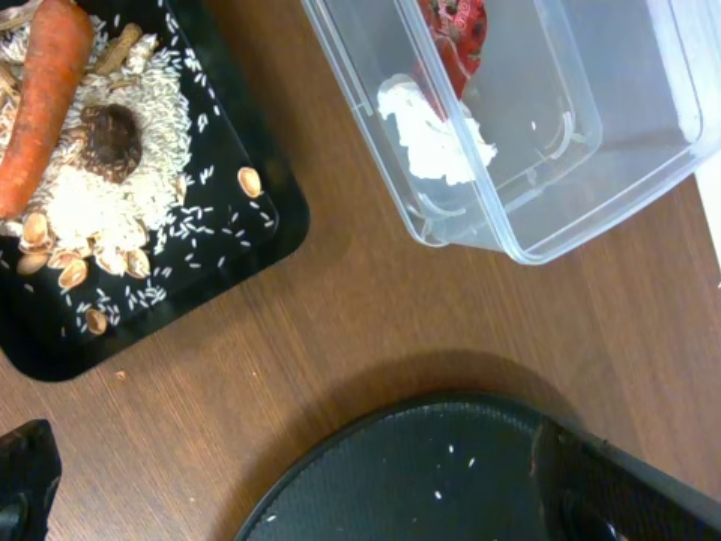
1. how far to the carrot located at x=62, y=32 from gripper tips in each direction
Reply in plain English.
Should be 12.6cm left, 7.3cm up and 21.6cm forward.
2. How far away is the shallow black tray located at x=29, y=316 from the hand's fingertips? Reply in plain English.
25.4cm.
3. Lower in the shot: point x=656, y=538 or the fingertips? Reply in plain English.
In the shot, point x=656, y=538 appears lower than the fingertips.
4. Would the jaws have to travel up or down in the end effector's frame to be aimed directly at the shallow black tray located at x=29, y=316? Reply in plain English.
Go down.
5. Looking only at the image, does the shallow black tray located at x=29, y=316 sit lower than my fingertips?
No.
